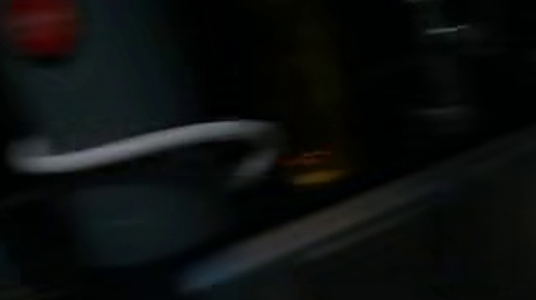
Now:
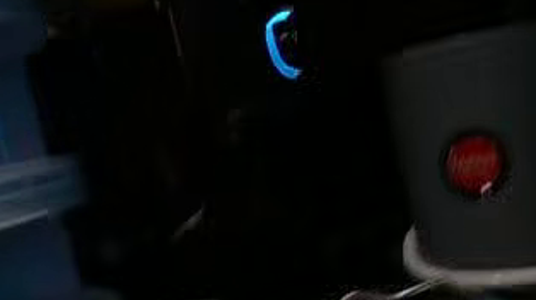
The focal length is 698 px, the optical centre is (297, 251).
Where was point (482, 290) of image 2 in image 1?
[89, 169]
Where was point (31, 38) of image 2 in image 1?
out of view
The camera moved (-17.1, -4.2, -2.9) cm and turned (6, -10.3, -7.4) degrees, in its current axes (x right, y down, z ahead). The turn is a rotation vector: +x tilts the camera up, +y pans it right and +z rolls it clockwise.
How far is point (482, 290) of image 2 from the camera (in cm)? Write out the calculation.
Match in image 1: (89, 169)
Lens distortion: small
Corrected for the turn = (89, 169) rotated by (-6, 10.3, 7.4) degrees = (228, 227)
Parallax in x = 228 - 482 = -254 px
Pixels from centre = 228 - 297 = -69 px
Depth = (focal length * move right - pixels from centre * move ahead) / parallax = (698 * (-17.1) - (-69) * (-2.9)) / (-254) = (-11935.8 - 200.1) / (-254) = -12135.9 / (-254) = 47.8 cm
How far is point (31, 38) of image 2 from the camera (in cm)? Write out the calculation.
Match in image 1: out of view, so can't triangulate
Estimated depth: about 43.1 cm
